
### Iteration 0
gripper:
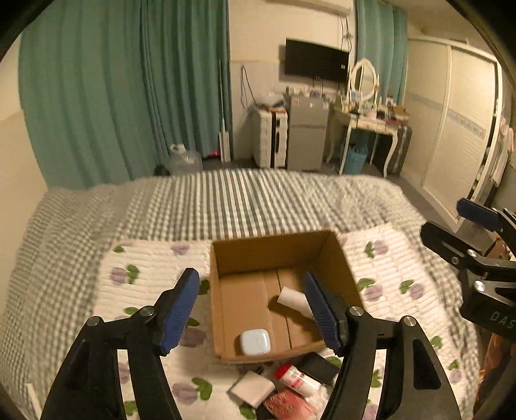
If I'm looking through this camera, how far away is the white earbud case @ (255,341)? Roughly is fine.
27 centimeters

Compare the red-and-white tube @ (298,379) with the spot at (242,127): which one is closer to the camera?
The red-and-white tube @ (298,379)


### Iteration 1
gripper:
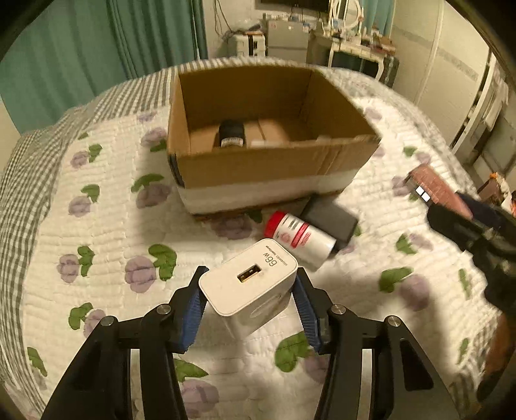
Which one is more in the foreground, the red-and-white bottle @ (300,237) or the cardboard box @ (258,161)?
The cardboard box

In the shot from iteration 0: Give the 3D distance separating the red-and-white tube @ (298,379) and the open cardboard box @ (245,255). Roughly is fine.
24 centimeters

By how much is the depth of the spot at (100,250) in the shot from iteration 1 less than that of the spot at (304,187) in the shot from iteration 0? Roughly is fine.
36 centimeters

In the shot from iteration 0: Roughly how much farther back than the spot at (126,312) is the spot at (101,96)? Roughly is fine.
57 centimeters

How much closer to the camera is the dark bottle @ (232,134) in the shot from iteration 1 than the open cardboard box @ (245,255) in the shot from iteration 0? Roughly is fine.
9 centimeters

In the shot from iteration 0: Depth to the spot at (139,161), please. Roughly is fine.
162 centimeters

